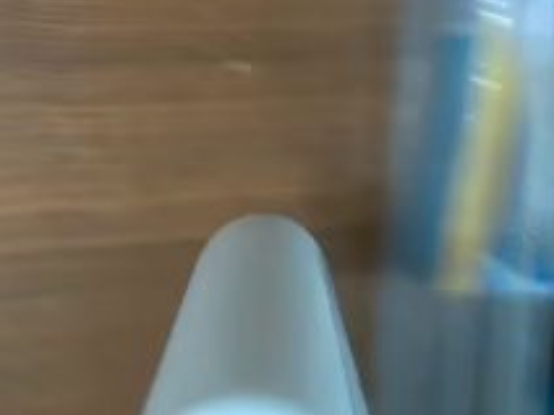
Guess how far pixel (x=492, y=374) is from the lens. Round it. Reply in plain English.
29 cm.

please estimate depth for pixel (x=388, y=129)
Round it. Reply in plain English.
It's 27 cm away.

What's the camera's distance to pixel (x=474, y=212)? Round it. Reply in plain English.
Depth: 24 cm.

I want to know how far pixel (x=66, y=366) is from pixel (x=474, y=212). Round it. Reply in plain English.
Just about 13 cm.

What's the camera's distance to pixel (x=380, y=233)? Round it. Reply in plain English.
That's 27 cm.

